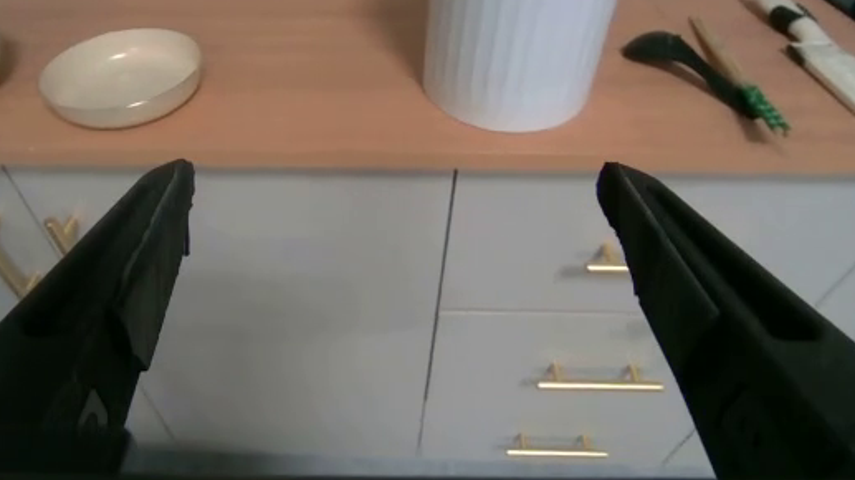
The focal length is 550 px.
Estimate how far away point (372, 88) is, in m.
0.429
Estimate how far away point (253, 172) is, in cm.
42.4
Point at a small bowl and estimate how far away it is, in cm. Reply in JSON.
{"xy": [118, 81], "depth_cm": 43.6}
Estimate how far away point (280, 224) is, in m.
0.471
